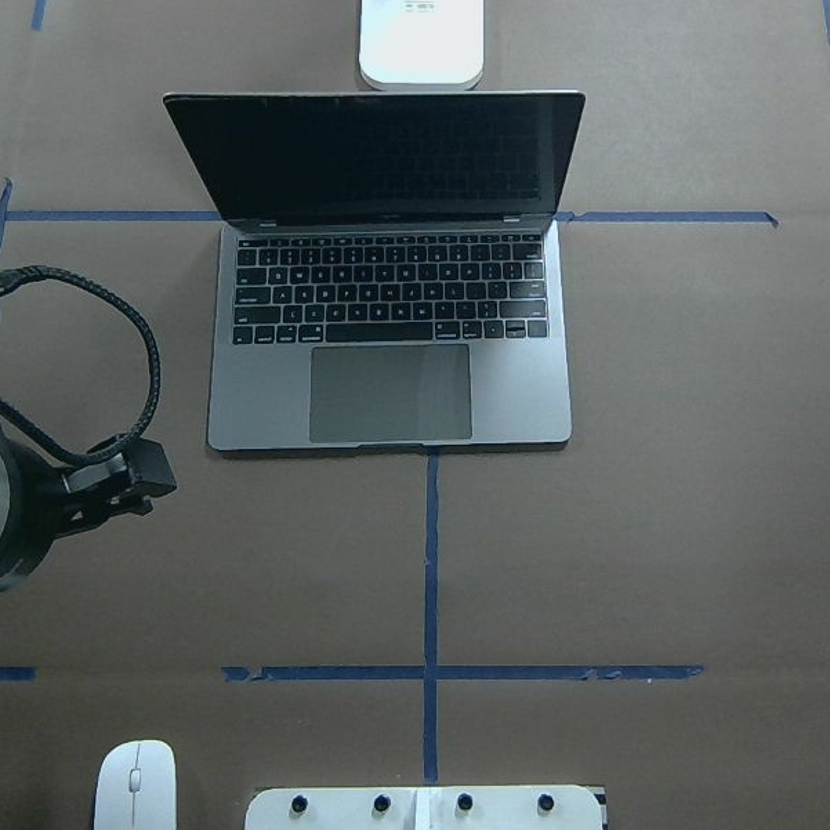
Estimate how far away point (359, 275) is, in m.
0.863
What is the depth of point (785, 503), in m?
0.803
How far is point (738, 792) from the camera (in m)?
0.731
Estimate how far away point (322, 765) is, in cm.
73.3
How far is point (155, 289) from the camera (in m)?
0.866
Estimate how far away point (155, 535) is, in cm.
79.2
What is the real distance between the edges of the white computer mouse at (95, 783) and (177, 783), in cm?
5.9
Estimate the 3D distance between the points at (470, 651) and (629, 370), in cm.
27.4
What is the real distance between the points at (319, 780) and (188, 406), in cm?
31.9
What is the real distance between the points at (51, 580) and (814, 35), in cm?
87.2
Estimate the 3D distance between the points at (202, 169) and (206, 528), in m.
0.332
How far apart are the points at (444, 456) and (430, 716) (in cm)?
20.5
